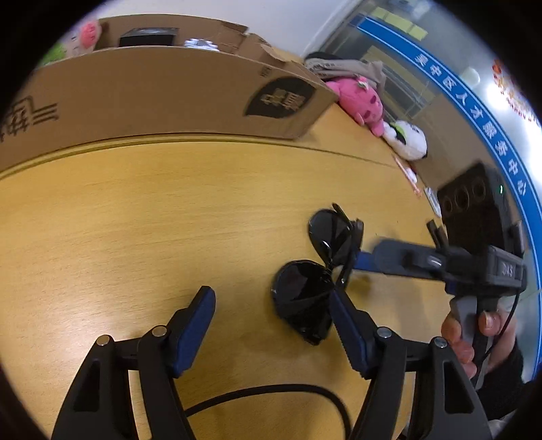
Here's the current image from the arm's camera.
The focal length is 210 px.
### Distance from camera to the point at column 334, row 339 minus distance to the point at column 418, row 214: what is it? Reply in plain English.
Just about -25.9 cm.

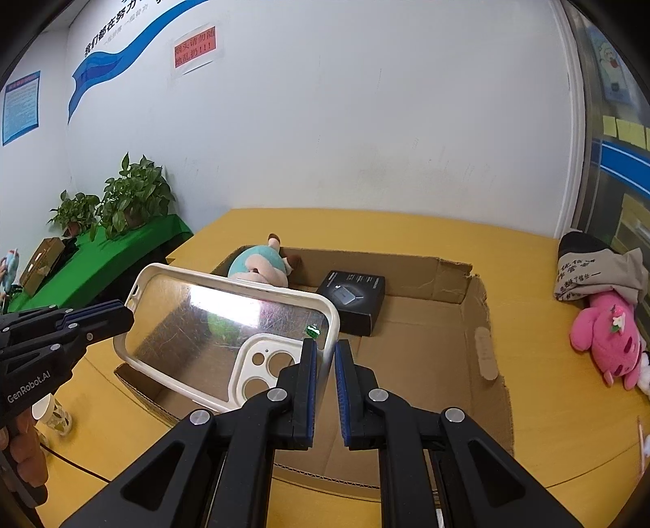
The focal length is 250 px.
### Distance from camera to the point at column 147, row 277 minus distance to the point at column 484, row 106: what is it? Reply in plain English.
Just about -34.5 cm.

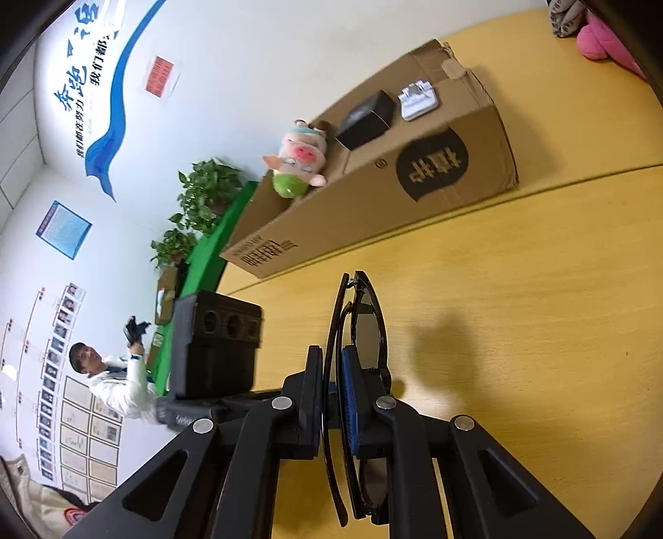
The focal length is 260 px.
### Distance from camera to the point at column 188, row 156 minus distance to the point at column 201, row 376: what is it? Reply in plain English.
Just about 100.9 cm.

